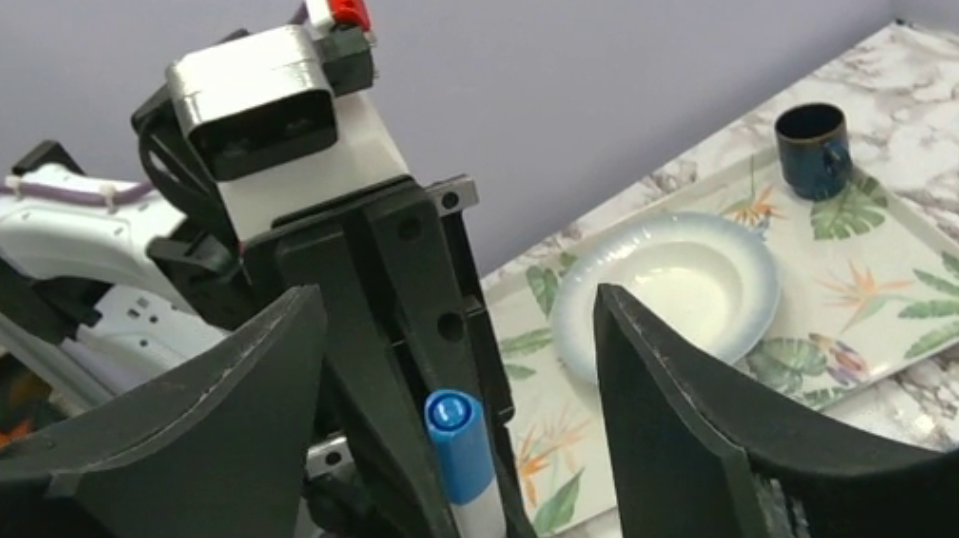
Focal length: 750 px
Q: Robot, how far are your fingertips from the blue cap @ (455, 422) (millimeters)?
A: around 27 mm
